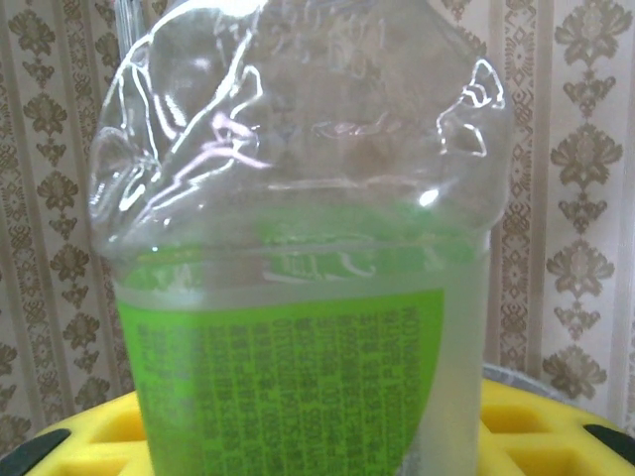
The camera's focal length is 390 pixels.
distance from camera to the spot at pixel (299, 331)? Approximately 5.0 cm.
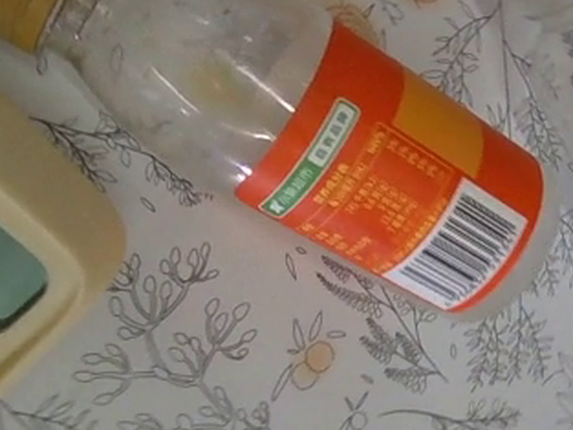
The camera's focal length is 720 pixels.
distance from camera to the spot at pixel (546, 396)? Approximately 28.1 cm.
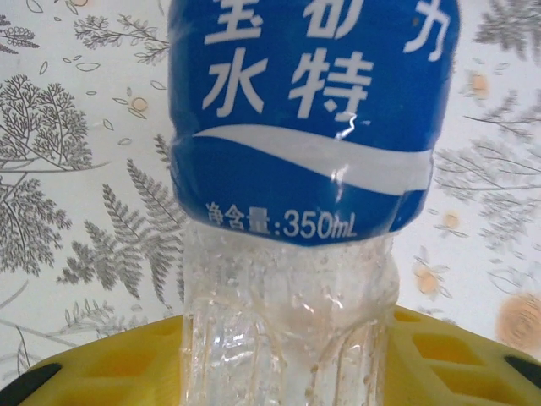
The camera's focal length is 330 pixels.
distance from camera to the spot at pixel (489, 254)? Approximately 21.4 cm.
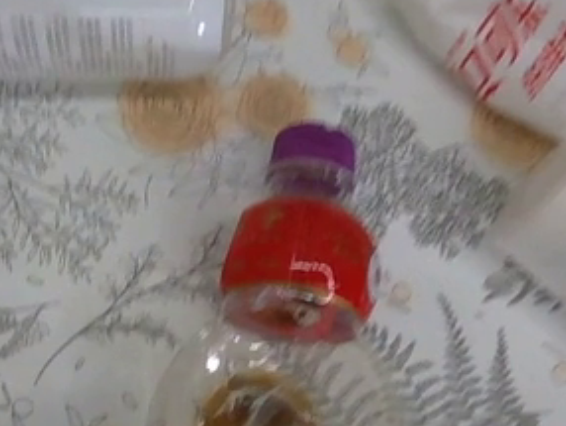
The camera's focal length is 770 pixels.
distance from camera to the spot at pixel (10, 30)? Approximately 24.3 cm.
